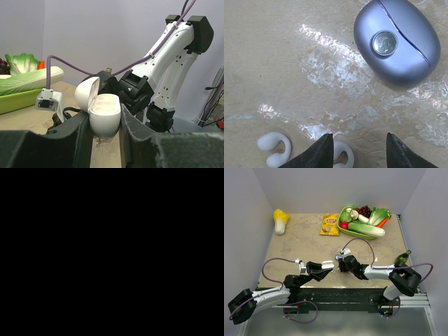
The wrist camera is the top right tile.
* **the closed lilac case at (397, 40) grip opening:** 6.1 centimetres
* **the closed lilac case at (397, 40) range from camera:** 14.6 centimetres
